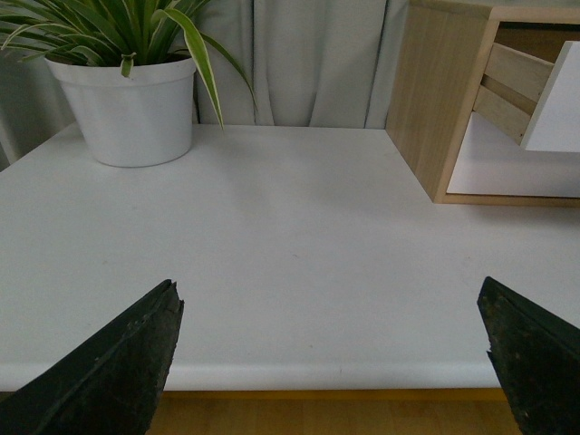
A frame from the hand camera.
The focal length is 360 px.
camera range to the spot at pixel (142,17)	42.7 cm
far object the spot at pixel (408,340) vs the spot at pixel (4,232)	The spot at pixel (4,232)
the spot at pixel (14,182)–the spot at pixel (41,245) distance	16.1 cm
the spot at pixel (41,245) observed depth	34.8 cm
